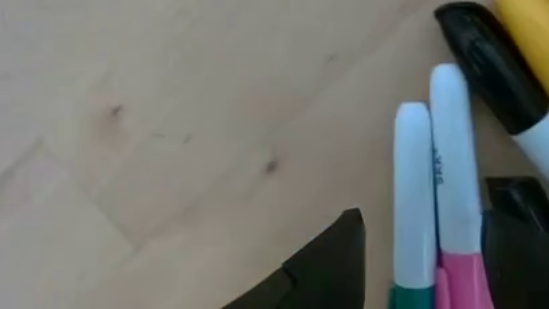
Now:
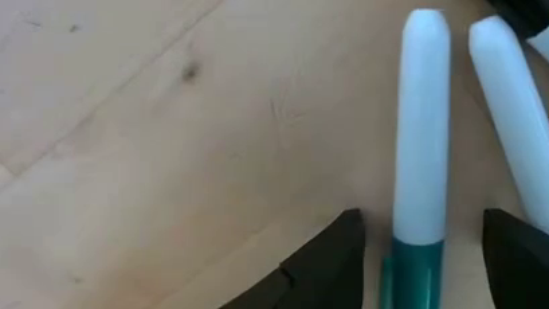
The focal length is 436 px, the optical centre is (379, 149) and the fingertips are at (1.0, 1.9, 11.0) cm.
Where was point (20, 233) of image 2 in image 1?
[137, 291]
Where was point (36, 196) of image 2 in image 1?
[150, 263]
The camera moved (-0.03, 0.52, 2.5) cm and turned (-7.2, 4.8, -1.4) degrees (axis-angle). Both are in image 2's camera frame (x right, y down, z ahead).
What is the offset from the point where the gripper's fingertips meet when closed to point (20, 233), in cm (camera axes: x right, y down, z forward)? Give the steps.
In image 1: (137, 291)
Lens distortion: small
Corrected for the turn = (137, 291) rotated by (7.2, -4.8, 1.4) degrees = (93, 232)
Parallax in x = 93 - 20 = 73 px
Pixels from centre = 93 - 379 = -286 px
Depth = (focal length × move right - pixels from centre × move ahead) / parallax = (436 × (-0.03) - (-286) × 2.5) / 73 = (-13.08 - (-715)) / 73 = 701.92 / 73 = 9.6 cm
Right of the camera = (x - centre x) × depth / focal length = (20 - 379) × 9.6 / 436 = -7.9 cm
Down from the camera = (y - centre y) × depth / focal length = (233 - 149) × 9.6 / 436 = 1.8 cm
From the fingertips = (right, down, depth) - fingertips = (-7.9, 1.8, 9.6) - (1.0, 1.9, 11.0) = (-8.9, -0.1, -1.4) cm
If I closed now, would that point be between the fingertips? no
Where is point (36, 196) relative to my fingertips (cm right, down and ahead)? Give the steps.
In image 1: (150, 263)
Lens distortion: small
Corrected for the turn = (150, 263) rotated by (7.2, -4.8, 1.4) degrees = (105, 204)
Parallax in x = 105 - 36 = 69 px
Pixels from centre = 105 - 379 = -274 px
Depth = (focal length × move right - pixels from centre × move ahead) / parallax = (436 × (-0.03) - (-274) × 2.5) / 69 = (-13.08 - (-685)) / 69 = 671.92 / 69 = 9.7 cm
Right of the camera = (x - centre x) × depth / focal length = (36 - 379) × 9.7 / 436 = -7.6 cm
Down from the camera = (y - centre y) × depth / focal length = (196 - 149) × 9.7 / 436 = 1.0 cm
From the fingertips = (right, down, depth) - fingertips = (-7.6, 1.0, 9.7) - (1.0, 1.9, 11.0) = (-8.6, -0.9, -1.3) cm
If I closed now, would that point be between the fingertips? no
